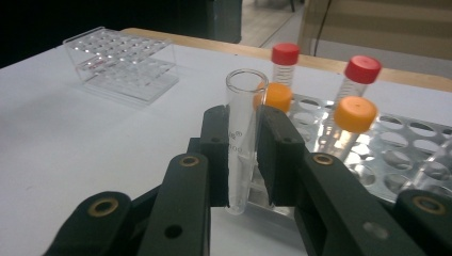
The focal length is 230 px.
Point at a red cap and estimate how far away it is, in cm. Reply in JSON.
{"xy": [362, 68], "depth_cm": 15.0}
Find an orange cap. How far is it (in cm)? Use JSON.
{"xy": [355, 114], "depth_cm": 12.3}
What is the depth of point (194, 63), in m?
0.459
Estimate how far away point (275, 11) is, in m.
3.177
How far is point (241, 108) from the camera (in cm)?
8.5
